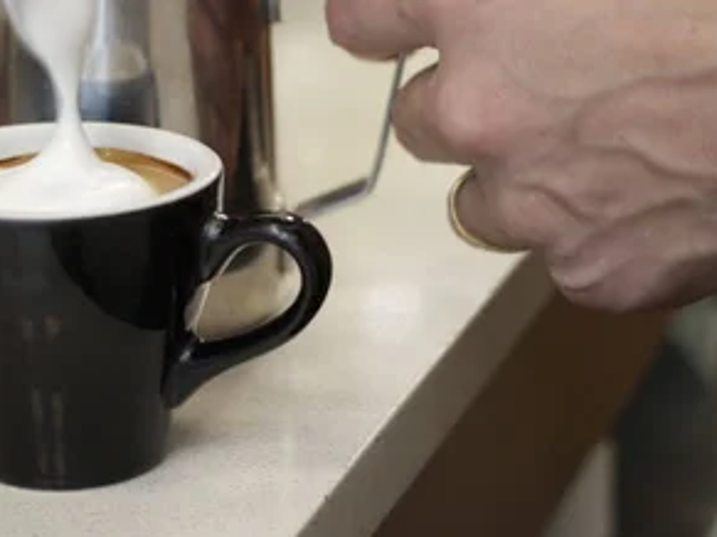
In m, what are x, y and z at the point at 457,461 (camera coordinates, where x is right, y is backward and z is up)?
(0.03, -0.60, -0.06)

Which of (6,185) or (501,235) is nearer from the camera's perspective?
(6,185)

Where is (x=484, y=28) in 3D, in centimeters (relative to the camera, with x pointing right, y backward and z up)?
(4, -53, 7)

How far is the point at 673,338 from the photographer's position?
4.01 feet

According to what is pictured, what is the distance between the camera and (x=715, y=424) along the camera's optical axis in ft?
3.89

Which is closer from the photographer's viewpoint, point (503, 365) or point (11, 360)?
point (11, 360)

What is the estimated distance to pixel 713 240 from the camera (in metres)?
0.55

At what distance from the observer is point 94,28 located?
53 cm

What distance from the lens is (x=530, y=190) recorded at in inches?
21.9

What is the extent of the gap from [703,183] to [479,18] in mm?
81

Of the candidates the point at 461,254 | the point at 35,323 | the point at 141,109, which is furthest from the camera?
the point at 461,254

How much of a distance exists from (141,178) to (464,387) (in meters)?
0.14

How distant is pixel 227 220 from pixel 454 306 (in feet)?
0.45

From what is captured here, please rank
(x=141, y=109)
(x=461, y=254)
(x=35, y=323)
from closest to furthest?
(x=35, y=323) < (x=141, y=109) < (x=461, y=254)

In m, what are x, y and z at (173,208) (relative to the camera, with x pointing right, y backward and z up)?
(-0.05, -0.46, 0.02)

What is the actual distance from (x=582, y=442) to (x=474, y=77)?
0.27m

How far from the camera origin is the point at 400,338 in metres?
0.58

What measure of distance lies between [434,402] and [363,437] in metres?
0.05

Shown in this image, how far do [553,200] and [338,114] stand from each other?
0.89 ft

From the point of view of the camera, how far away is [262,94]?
23.1 inches

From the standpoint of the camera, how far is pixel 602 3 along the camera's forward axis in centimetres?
52

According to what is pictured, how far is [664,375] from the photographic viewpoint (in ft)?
4.00

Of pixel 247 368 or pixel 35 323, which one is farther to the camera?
pixel 247 368
